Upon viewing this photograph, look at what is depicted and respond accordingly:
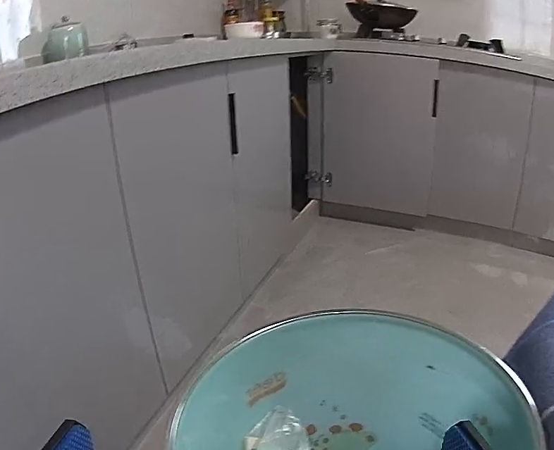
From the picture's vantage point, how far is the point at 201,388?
0.836ft

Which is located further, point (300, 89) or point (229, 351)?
point (300, 89)

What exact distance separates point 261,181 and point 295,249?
50.0 centimetres

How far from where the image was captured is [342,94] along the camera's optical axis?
170.1 centimetres

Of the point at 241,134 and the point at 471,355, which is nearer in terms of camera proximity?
the point at 471,355

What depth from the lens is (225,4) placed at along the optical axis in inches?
76.60

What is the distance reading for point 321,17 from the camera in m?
2.107

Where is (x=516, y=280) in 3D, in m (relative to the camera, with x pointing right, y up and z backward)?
(0.924, -0.178, -1.488)

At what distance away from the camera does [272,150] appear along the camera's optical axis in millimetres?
1273

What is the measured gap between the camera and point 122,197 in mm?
693

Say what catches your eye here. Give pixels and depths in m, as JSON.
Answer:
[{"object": "teal bin", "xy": [407, 363], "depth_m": 0.310}]

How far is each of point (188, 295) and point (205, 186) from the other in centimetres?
24.1

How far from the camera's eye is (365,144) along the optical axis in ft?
5.759

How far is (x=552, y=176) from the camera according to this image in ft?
4.921

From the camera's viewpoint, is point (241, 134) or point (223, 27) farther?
point (223, 27)

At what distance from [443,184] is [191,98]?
3.990 ft

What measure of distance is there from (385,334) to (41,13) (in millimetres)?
1271

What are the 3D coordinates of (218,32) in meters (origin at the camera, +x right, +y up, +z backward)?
(-0.268, 0.932, -1.927)
